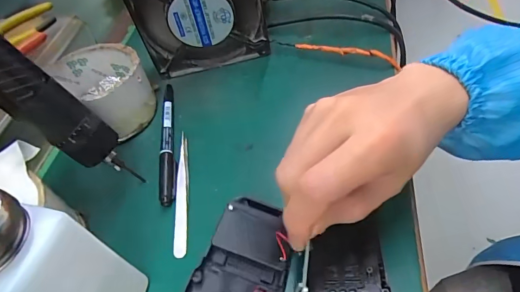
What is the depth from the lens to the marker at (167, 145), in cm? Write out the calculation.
Edge pixels: (170, 84), (166, 207)
Actual span parallel to the image plane ≈ 10.9 cm
Span in pixels = √((170 - 166)² + (207 - 84)²) = 123 px
Focal length ≈ 370 px
Distance = focal length · actual span / span in pixels = 370 · 10.9 / 123 = 32.8 cm
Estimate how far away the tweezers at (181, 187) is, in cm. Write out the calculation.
Edge pixels: (183, 132), (180, 259)
Actual span parallel to the image plane ≈ 10.0 cm
Span in pixels = √((183 - 180)² + (259 - 132)²) = 127 px
Distance = focal length · actual span / span in pixels = 370 · 10.0 / 127 = 29.1 cm
